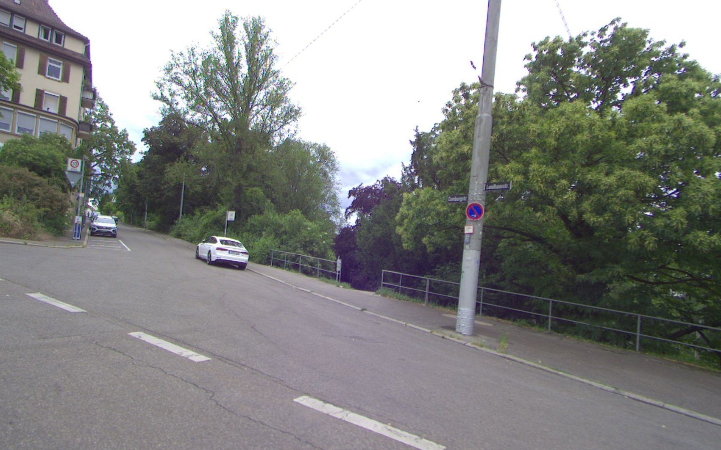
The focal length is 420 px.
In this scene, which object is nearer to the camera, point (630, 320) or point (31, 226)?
point (630, 320)

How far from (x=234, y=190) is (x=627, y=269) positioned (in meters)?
30.2

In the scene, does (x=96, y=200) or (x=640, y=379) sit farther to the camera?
(x=96, y=200)

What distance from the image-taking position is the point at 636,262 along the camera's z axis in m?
10.2

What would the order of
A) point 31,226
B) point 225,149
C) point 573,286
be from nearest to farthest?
point 573,286 → point 31,226 → point 225,149

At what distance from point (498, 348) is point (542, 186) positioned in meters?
3.80

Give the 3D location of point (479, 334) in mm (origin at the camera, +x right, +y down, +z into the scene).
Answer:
(2955, 2626, 10393)

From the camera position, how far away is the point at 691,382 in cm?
806

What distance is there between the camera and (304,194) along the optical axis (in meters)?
38.4

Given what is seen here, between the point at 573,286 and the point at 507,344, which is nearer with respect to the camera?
the point at 507,344

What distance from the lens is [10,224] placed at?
56.4 ft

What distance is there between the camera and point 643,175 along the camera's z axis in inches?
365

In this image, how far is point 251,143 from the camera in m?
34.6

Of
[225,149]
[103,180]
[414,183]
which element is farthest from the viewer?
[103,180]

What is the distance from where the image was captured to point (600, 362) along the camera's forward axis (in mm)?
8853

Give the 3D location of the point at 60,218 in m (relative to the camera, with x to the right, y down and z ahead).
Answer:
(-18.03, -0.39, 24.58)

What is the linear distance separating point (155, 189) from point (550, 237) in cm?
5449

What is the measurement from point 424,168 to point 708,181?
1301 centimetres

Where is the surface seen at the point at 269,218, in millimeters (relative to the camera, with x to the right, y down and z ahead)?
(-6335, -430, 28781)

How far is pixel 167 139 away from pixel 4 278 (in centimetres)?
4920

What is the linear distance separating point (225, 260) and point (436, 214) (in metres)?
10.9

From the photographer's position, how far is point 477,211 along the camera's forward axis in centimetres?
1020

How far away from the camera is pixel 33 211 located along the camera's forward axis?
18.6m
